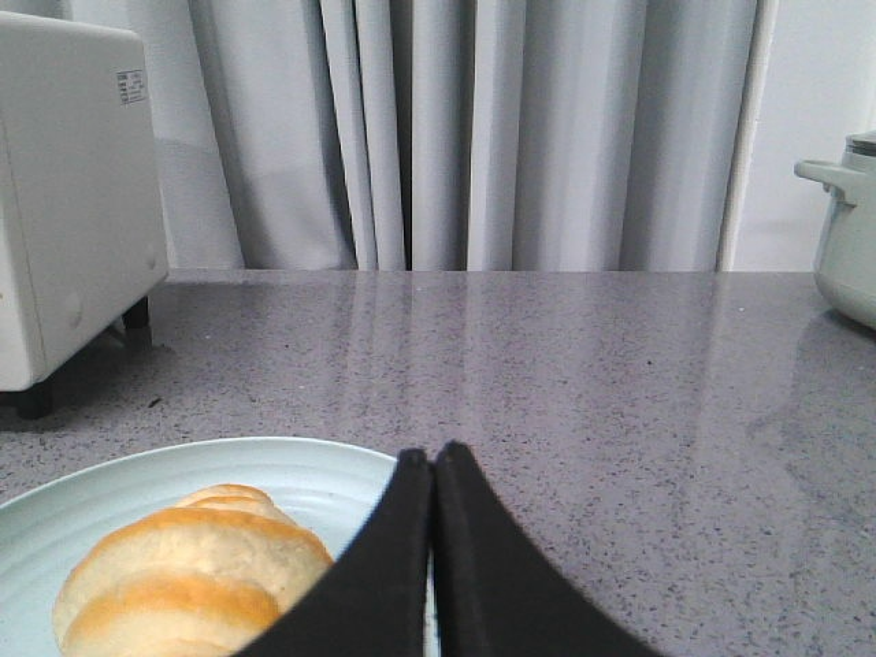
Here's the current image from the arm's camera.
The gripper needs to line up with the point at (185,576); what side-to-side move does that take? 2.7 inches to the left
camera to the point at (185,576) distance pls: 7.1 inches
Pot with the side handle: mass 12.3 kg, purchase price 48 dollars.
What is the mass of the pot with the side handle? 12.3 kg
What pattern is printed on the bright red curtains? The curtains are plain pale grey, not red.
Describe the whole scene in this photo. A speckled grey countertop stretches back to pale grey curtains, with a light plate of golden-brown baked food in the near left corner. A white boxy appliance on dark feet stands at the left, and part of a pale rounded pot with a side handle shows at the right. Dark gripper fingers reach in from the bottom edge.
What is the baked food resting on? The baked food is on a pale plate.
